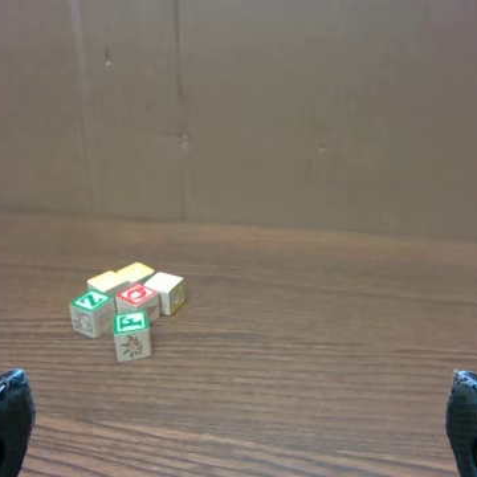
<question>Determine if the end effector, advanced 30 centimetres along its pointing direction, would still be short of the white block located at (x=92, y=306). (yes/no)</question>
<answer>no</answer>
<question>Tell me which way, left or right, the TCP should go for the white block located at (x=92, y=306).</question>
<answer>left</answer>
